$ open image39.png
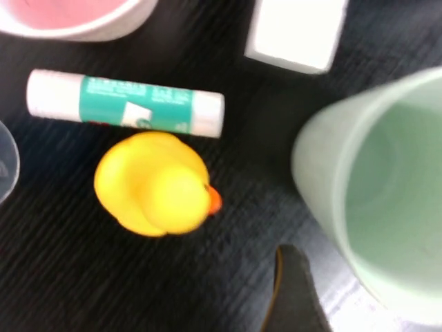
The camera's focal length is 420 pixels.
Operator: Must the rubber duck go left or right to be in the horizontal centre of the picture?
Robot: right
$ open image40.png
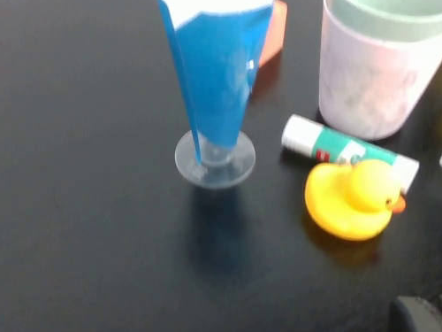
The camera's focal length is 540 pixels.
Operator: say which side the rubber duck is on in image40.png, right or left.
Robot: right
